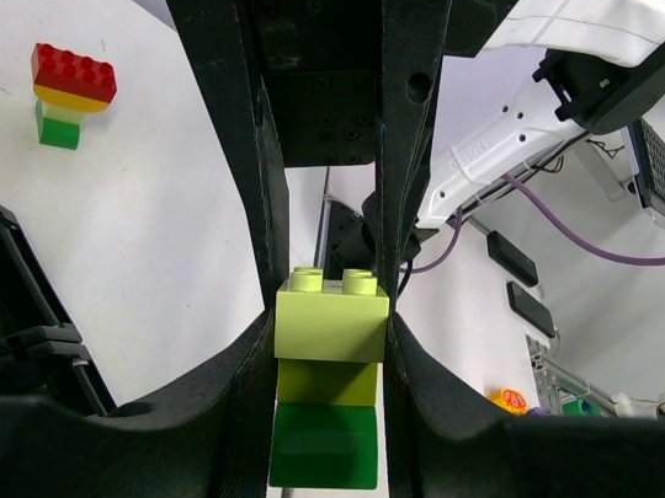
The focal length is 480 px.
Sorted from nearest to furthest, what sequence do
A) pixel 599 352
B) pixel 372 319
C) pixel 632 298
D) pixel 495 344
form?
pixel 372 319 → pixel 495 344 → pixel 632 298 → pixel 599 352

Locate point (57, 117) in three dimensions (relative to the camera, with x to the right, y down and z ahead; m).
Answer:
(-0.257, -0.123, 0.461)

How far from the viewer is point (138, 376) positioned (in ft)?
1.358

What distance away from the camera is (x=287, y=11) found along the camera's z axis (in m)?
0.151

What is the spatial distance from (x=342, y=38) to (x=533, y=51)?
2.226ft

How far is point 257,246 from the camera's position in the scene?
0.532 ft

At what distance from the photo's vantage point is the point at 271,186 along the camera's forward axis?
16.3cm

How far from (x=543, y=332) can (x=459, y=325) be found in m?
0.308

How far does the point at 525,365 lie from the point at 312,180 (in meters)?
0.522

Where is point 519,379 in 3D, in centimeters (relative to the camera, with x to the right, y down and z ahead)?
(33.0, 23.1, 83.1)

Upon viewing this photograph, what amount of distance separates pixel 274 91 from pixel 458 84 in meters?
0.671

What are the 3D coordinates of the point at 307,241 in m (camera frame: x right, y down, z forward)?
(-0.033, -0.009, 0.648)

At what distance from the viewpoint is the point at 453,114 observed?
0.810 m

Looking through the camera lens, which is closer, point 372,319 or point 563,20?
point 372,319

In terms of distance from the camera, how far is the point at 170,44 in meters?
0.672

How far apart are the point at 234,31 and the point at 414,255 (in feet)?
1.519

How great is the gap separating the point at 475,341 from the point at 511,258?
0.287 metres

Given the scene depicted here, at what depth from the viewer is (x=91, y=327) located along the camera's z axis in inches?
16.19

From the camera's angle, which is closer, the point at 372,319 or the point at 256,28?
the point at 372,319

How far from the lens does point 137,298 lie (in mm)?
451

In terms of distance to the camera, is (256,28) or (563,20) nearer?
(256,28)

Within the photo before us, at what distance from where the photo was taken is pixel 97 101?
46.1 cm

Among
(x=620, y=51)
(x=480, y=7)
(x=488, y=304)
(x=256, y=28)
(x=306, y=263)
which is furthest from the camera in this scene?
(x=488, y=304)
